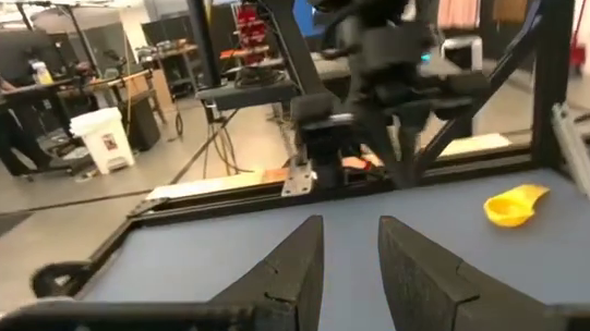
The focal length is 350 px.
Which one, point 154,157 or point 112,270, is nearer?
point 112,270

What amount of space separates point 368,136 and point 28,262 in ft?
9.583

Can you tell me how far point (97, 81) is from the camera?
4.712 meters

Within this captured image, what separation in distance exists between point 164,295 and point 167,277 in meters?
0.040

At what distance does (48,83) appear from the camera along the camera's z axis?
411.3 centimetres

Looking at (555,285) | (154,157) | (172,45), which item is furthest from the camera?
(172,45)

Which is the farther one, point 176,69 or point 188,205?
point 176,69

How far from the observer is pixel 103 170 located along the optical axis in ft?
13.221

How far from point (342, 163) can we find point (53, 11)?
5540mm

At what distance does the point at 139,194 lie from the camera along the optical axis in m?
3.216

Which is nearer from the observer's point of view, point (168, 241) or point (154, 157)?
point (168, 241)

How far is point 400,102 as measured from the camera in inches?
12.37

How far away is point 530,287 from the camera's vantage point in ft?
1.129

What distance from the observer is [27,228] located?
9.872 ft

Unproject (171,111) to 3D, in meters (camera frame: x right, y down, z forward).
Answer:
(-1.880, -0.828, 5.566)

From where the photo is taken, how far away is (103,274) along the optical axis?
53.9cm

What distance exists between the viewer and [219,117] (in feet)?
3.868

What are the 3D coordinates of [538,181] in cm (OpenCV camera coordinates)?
(37.9, 2.5, 52.1)

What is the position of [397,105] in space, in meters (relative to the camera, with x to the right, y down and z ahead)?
(0.093, -0.055, 0.314)

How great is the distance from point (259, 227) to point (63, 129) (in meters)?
4.917

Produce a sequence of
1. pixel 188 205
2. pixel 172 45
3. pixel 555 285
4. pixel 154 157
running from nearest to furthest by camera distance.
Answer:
pixel 555 285 < pixel 188 205 < pixel 154 157 < pixel 172 45

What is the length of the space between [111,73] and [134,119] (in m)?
0.897

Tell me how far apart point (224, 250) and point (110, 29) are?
5401 mm
